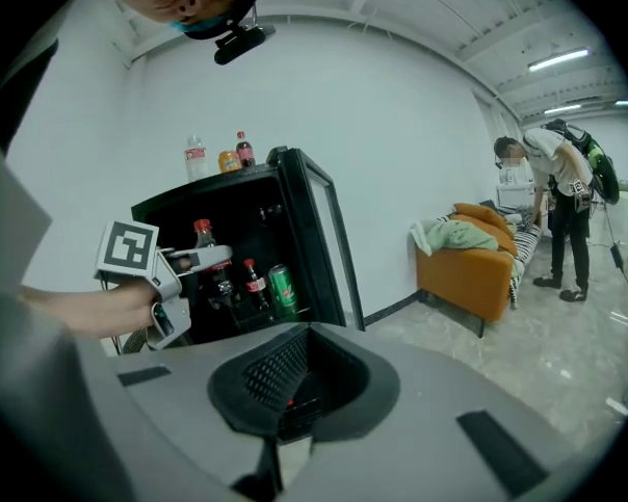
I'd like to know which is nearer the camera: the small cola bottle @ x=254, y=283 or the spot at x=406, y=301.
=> the small cola bottle @ x=254, y=283
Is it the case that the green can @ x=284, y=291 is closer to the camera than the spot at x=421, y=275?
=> yes
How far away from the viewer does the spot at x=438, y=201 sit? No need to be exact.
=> 109 centimetres
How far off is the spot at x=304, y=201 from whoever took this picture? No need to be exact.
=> 30 centimetres
